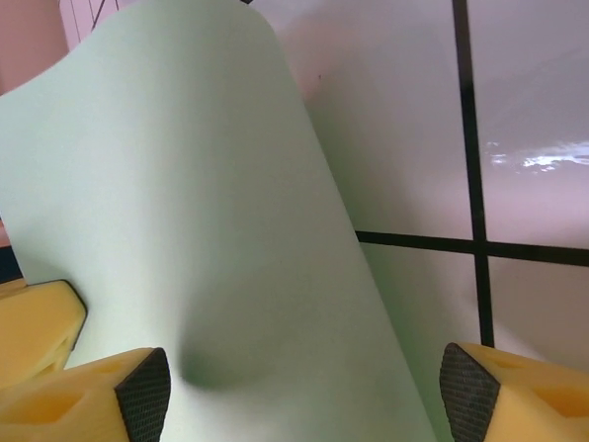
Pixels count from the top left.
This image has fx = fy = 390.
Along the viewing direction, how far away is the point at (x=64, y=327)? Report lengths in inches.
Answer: 5.1
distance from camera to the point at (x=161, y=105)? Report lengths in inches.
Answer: 4.0
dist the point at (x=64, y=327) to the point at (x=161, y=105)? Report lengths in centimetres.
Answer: 8.4
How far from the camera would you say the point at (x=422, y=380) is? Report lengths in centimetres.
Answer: 12.8
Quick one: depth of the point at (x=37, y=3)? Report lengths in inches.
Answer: 24.5
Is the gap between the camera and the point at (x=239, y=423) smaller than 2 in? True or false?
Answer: false
